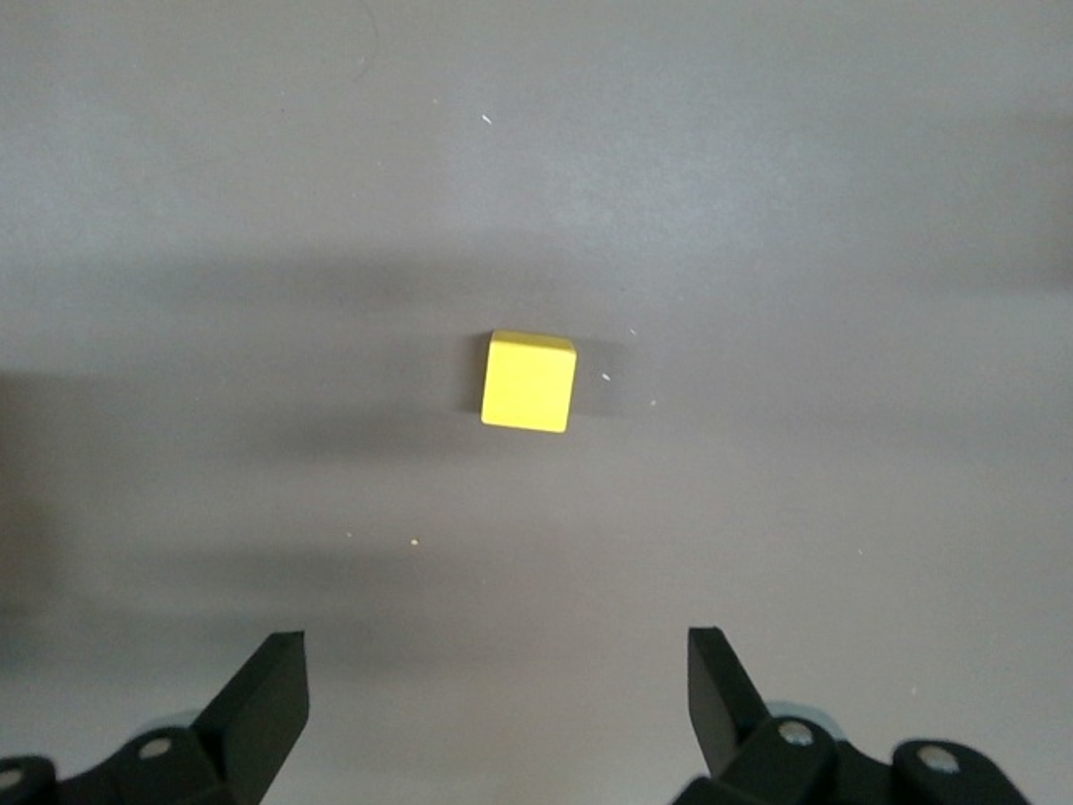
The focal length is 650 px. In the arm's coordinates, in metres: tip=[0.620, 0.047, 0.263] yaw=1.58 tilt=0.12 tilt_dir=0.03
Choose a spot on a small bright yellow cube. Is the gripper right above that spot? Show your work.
Small bright yellow cube: at (530, 368)
Spot straight below the gripper: (516, 419)
Error right in the picture ~ 0.008 m
Error up in the picture ~ 0.030 m
Picture right, in the arm's axes = (cos(yaw), sin(yaw)) = (cos(1.58), sin(1.58)) = (-0.009, 1.000)
Picture up, in the arm's axes = (-sin(yaw), cos(yaw)) = (-1.000, -0.009)
Move = error right * picture right + error up * picture up = 0.008 * (-0.009, 1.000) + 0.030 * (-1.000, -0.009) = (-0.030, 0.008) m
Goal = tip + move = (0.620, 0.047) + (-0.030, 0.008) = (0.590, 0.055) m
Distance to move = sqrt((-0.030)**2 + 0.008**2) = 0.031 m
Lined up (within 0.02 m)? 0.031 >= 0.02, so no
